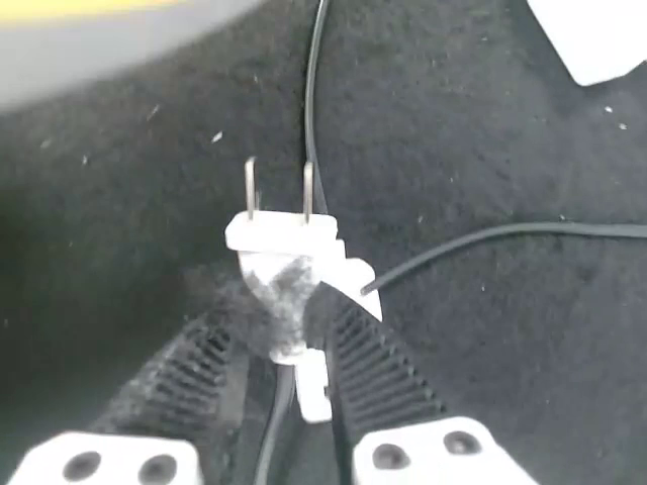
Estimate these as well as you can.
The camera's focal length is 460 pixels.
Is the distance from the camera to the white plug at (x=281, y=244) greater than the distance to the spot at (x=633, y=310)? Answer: No.
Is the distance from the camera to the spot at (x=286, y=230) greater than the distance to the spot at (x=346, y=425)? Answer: Yes.
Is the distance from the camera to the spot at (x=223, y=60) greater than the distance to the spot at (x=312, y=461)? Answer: No.
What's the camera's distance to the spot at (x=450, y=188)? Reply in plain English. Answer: Looking through the camera, the spot at (x=450, y=188) is about 165 mm away.
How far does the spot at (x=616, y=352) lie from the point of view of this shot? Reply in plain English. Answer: Measured from the camera, the spot at (x=616, y=352) is 182 mm away.
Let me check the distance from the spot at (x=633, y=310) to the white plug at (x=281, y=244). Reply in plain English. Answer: The spot at (x=633, y=310) and the white plug at (x=281, y=244) are 151 mm apart.
